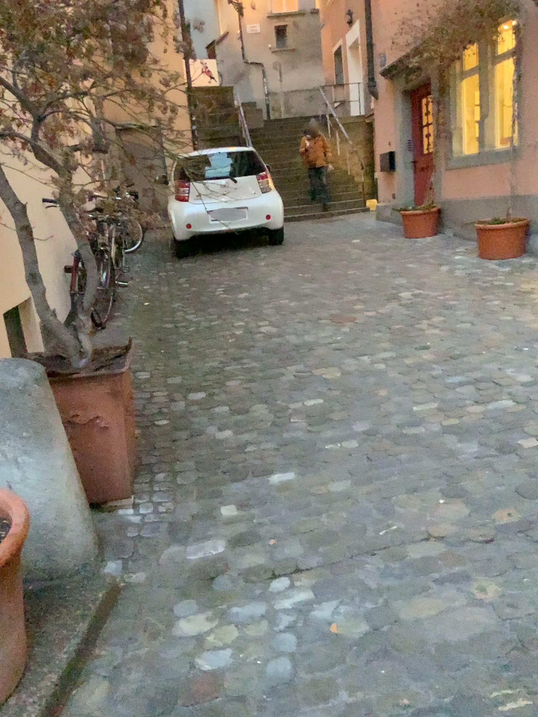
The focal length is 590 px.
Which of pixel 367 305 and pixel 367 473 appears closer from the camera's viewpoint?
pixel 367 473

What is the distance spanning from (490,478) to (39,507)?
165 cm

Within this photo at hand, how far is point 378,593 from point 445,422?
1223 millimetres

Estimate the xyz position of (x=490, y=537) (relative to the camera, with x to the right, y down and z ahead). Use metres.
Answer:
(0.74, 0.62, 1.97)

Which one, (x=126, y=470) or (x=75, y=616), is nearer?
(x=75, y=616)

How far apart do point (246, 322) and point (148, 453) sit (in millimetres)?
2194

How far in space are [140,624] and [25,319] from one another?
2546 mm

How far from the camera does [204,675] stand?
5.20 ft

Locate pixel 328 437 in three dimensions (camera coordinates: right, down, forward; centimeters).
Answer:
(29, 42, 285)

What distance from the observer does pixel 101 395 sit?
2256 millimetres

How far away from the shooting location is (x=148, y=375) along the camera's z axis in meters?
3.94

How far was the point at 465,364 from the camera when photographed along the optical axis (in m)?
3.48

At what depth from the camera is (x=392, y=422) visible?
290cm

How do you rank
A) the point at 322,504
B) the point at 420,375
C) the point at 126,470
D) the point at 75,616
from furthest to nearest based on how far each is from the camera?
the point at 420,375, the point at 126,470, the point at 322,504, the point at 75,616

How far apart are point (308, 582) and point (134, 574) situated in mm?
605

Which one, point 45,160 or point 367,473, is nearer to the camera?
point 45,160

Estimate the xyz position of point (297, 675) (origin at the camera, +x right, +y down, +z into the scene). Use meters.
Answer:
(0.08, 0.84, 1.53)

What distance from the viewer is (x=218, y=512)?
2.34 m

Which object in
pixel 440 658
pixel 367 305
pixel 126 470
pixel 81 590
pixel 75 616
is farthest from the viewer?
pixel 367 305

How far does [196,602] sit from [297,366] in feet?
6.89

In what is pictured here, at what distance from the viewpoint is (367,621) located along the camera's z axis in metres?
1.67

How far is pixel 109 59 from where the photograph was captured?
5.91ft

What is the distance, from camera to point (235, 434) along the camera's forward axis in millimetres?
3004
